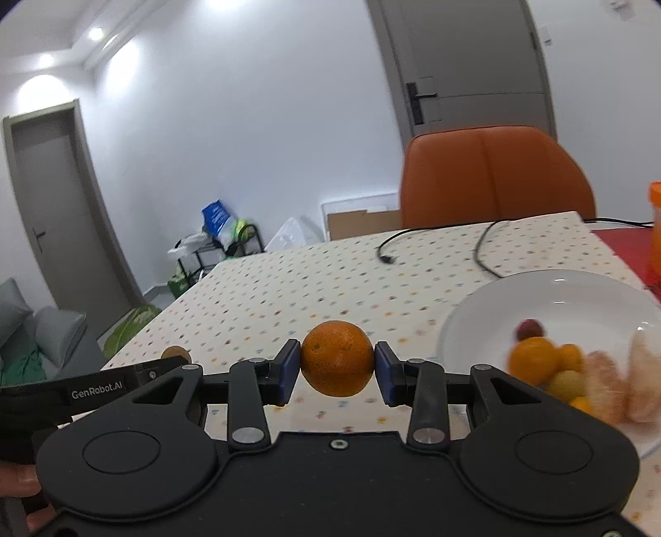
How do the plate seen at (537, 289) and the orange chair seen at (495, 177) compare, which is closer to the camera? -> the plate
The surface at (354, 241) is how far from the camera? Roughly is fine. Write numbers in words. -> five hundred twenty-eight millimetres
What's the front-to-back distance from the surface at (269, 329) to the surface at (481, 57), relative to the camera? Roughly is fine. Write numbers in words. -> eight hundred fifteen millimetres
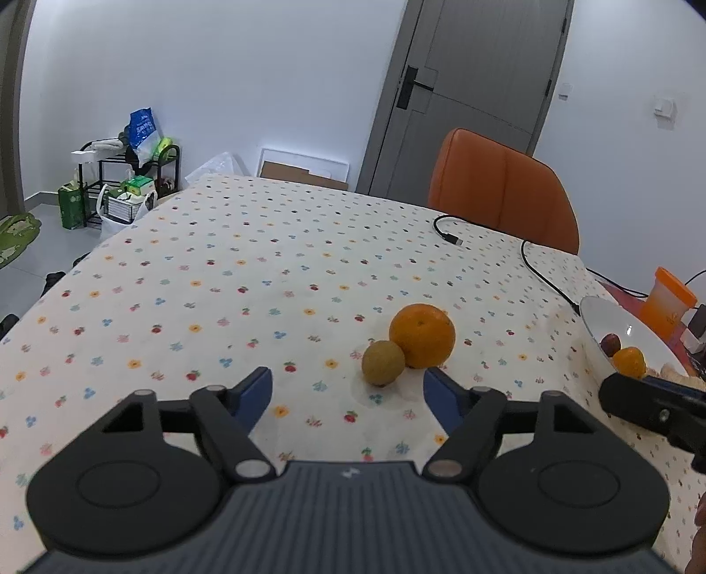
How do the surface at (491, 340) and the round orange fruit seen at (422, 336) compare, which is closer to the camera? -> the round orange fruit seen at (422, 336)
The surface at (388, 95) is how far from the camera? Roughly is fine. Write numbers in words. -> one thousand three hundred fifty-eight millimetres
